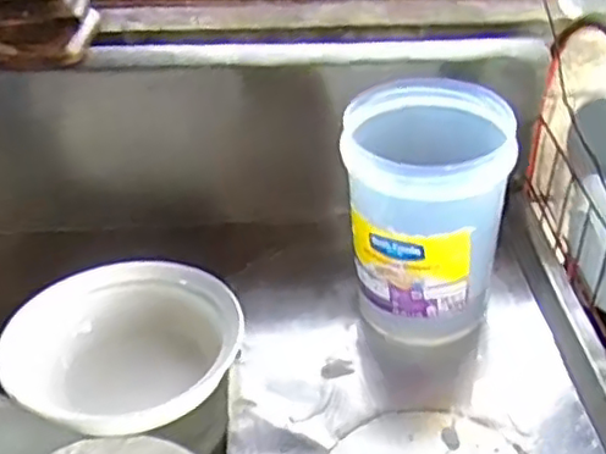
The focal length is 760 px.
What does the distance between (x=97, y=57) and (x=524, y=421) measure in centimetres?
56.9

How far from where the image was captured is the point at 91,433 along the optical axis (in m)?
0.71

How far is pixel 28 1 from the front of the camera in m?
0.80

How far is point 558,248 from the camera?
864mm

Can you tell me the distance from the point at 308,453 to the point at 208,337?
0.19m

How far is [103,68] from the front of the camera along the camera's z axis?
2.749 ft

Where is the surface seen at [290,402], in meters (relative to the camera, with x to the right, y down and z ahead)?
(-0.012, 0.171, 0.734)

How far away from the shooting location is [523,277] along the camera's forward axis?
2.778 feet

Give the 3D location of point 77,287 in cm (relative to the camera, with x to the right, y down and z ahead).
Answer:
(-23.2, 6.4, 81.3)

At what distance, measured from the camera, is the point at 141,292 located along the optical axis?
0.81m

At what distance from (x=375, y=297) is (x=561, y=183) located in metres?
0.26

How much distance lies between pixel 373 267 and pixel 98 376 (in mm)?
304

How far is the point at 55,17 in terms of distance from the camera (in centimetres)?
80.8

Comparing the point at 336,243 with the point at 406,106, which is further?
the point at 336,243

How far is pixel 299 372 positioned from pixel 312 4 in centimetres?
44.5

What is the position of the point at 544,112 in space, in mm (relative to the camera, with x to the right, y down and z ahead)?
(302, -143, 933)

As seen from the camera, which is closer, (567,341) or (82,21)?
(567,341)

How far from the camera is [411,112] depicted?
71.4 centimetres

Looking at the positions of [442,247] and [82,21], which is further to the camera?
[82,21]

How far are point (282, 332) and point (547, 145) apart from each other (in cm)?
38.8

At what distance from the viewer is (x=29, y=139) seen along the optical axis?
39.30 inches
